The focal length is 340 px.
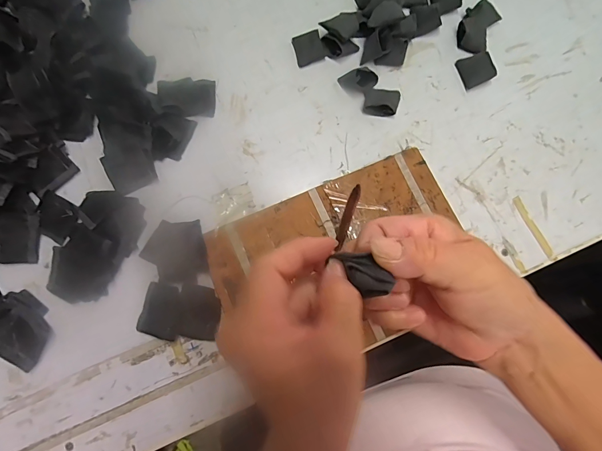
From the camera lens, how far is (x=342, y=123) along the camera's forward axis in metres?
0.42

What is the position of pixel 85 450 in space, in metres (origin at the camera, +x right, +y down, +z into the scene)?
(-0.212, 0.221, 0.338)

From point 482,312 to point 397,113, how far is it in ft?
1.01

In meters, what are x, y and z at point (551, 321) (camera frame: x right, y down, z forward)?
(0.137, 0.052, 0.188)

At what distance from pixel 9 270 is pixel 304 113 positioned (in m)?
0.38

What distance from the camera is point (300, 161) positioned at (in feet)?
1.35

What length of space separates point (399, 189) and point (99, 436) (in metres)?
0.40

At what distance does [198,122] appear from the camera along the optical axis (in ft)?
1.37

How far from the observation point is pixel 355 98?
1.406 feet

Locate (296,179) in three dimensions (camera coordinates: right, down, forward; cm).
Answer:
(-0.5, -5.4, 40.6)

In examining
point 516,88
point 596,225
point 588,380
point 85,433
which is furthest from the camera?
point 516,88

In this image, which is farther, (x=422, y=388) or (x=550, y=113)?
(x=550, y=113)

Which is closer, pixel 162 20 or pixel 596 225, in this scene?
pixel 596 225

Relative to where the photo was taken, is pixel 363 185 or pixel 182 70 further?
pixel 182 70

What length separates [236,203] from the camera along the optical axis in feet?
1.30

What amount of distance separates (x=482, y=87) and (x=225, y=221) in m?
0.36

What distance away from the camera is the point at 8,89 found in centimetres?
38.5

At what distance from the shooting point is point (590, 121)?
1.380ft

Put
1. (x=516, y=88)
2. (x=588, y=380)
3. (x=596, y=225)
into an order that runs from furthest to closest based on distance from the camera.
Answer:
(x=516, y=88)
(x=596, y=225)
(x=588, y=380)

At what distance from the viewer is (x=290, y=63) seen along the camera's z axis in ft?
1.46

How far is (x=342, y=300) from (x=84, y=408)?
0.33 metres

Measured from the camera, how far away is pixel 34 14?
1.393ft

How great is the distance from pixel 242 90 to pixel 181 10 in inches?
5.86
